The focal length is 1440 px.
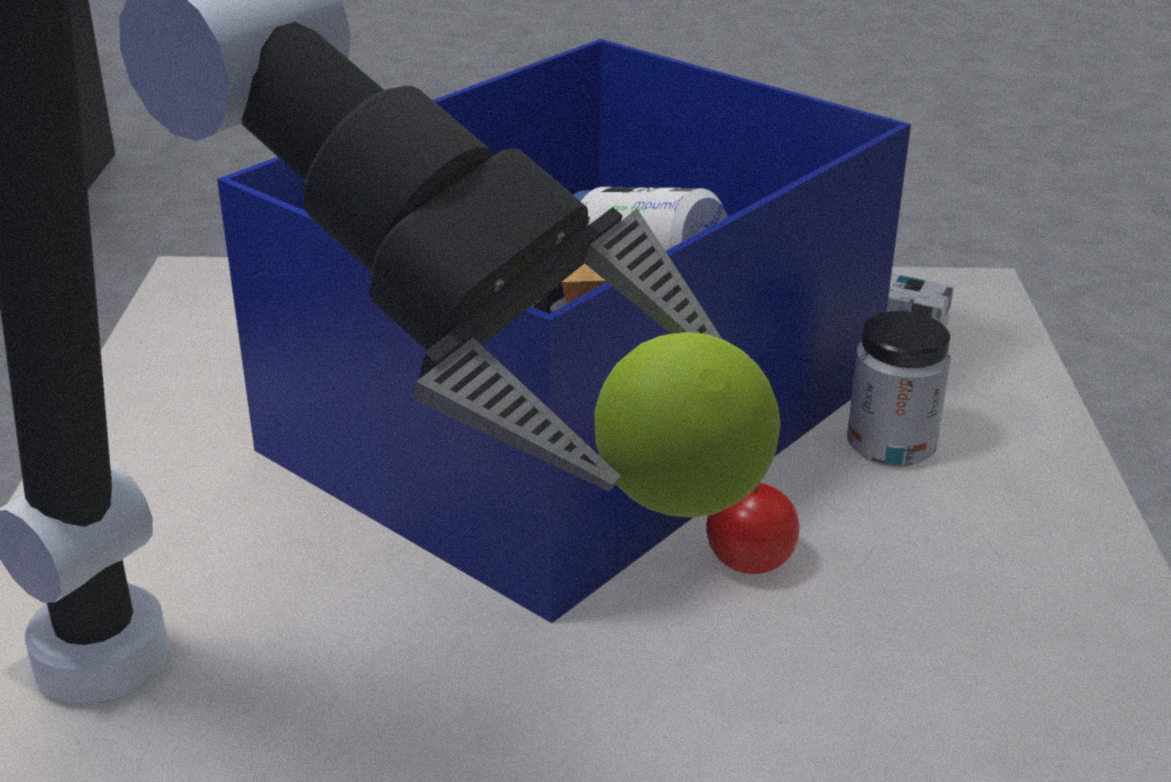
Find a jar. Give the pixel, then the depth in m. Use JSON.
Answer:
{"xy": [899, 388], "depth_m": 1.032}

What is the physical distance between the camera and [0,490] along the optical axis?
2275 millimetres

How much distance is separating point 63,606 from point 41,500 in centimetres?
7.8

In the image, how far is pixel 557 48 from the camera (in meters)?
4.130

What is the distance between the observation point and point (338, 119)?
1.761 feet

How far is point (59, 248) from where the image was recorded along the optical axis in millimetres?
701

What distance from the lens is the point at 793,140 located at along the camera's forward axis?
1134 millimetres

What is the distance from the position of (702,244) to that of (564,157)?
368 mm

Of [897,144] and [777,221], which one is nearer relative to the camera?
[777,221]

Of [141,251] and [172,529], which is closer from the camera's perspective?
[172,529]

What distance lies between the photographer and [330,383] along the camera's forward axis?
0.980m

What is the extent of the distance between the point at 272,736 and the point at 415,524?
0.633 ft

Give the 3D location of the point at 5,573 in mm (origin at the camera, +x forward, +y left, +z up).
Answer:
(961, 385, -121)

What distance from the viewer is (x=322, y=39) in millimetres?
561

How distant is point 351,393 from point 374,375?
34mm

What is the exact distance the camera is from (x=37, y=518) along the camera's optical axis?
79.5 centimetres

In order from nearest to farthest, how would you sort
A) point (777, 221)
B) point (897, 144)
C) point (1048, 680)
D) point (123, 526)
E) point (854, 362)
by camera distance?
point (123, 526)
point (1048, 680)
point (777, 221)
point (897, 144)
point (854, 362)

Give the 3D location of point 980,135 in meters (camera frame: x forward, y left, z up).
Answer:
(3.580, -0.978, 0.631)
